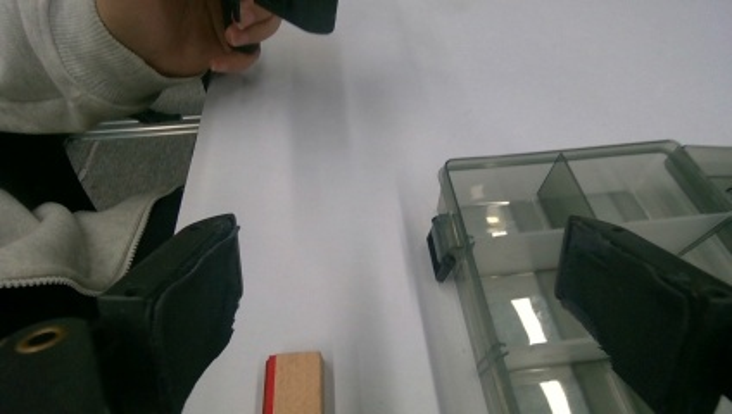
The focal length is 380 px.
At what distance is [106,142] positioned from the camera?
116.5 centimetres

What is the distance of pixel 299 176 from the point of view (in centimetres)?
24.7

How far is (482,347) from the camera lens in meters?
0.157

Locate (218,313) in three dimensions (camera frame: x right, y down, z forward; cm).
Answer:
(-3.2, 2.3, 8.2)

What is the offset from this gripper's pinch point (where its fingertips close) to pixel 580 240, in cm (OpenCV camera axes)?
(4.2, 0.1, -2.5)

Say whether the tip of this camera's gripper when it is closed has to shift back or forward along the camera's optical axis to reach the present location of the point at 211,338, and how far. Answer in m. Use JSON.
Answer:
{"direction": "back", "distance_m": 0.033}

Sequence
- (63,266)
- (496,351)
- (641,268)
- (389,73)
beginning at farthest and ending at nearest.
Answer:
(389,73)
(63,266)
(496,351)
(641,268)

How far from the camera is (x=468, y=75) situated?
0.305 metres

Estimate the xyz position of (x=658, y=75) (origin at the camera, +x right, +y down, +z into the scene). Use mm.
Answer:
(236, -106, 300)

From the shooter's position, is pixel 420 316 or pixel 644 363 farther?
pixel 420 316

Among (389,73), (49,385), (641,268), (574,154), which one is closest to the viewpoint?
(49,385)

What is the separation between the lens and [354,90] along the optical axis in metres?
0.296

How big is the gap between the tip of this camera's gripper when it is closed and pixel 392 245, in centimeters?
10.6

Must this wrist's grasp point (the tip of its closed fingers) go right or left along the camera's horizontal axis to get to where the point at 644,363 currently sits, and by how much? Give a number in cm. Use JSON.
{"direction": "right", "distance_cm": 4.4}

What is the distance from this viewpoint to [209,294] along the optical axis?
0.078 meters

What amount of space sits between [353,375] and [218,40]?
24.4cm

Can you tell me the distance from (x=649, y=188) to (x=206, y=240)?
0.254 metres

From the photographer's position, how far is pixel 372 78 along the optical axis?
0.998 ft

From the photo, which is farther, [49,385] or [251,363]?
[251,363]

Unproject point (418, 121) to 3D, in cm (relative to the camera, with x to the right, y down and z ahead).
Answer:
(3.9, -6.2, 27.5)

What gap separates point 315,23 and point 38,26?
20.6 centimetres

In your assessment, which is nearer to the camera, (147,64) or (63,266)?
(63,266)

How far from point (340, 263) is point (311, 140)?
0.325 ft

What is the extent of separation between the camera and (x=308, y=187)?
0.794 ft

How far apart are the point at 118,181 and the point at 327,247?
43.40 inches

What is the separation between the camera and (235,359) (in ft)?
0.596

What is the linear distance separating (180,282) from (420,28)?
34.0 centimetres
